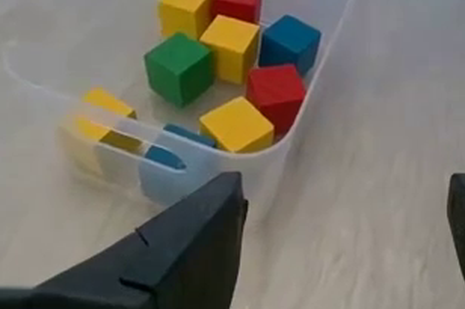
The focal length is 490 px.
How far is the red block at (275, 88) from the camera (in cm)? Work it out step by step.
Actual size ~ 3.6 cm
Endpoints: (258, 67), (297, 114)
Size in pixels = sqrt((297 - 258)**2 + (114 - 67)**2) = 61 px
Depth = focal length * actual size / size in pixels = 490 * 3.6 / 61 = 28.9 cm
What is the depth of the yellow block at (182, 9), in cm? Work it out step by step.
Actual size ~ 3.3 cm
Endpoints: (159, 7), (209, 13)
Size in pixels = sqrt((209 - 159)**2 + (13 - 7)**2) = 50 px
Depth = focal length * actual size / size in pixels = 490 * 3.3 / 50 = 32.3 cm
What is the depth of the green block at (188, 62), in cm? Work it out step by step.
Actual size ~ 4.4 cm
Endpoints: (153, 89), (208, 48)
Size in pixels = sqrt((208 - 153)**2 + (89 - 48)**2) = 69 px
Depth = focal length * actual size / size in pixels = 490 * 4.4 / 69 = 31.2 cm
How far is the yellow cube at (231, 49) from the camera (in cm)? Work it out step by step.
Actual size ~ 3.7 cm
Endpoints: (199, 40), (256, 57)
Size in pixels = sqrt((256 - 199)**2 + (57 - 40)**2) = 59 px
Depth = focal length * actual size / size in pixels = 490 * 3.7 / 59 = 30.7 cm
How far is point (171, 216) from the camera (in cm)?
8.3
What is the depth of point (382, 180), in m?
0.29
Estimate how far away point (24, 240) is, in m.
0.24
